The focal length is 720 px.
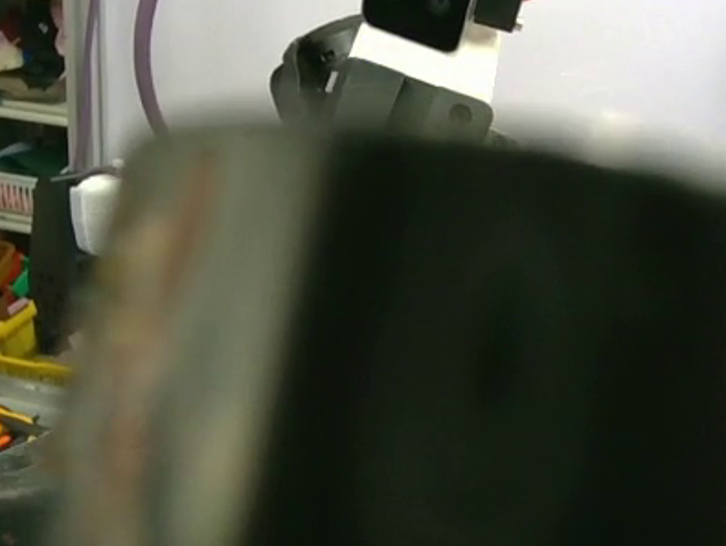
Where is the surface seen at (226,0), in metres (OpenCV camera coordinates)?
(-0.134, -0.270, 0.708)

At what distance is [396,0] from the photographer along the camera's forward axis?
27.0 cm

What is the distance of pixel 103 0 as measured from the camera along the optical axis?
729 mm

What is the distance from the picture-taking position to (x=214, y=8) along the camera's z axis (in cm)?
71.4

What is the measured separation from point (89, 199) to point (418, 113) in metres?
0.333

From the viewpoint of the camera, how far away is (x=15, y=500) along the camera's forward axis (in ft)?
0.204

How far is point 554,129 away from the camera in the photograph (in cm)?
68.4

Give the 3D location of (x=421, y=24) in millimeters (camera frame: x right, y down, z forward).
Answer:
(23, -96, 274)

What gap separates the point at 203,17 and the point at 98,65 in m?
0.122

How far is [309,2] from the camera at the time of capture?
0.691m

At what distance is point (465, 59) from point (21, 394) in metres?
0.888

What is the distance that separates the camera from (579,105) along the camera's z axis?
0.670 m

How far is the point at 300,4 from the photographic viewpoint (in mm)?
694

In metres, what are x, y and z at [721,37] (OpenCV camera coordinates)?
(0.324, -0.213, 0.618)

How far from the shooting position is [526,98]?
67.9 centimetres

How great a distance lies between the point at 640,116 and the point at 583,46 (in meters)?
0.086
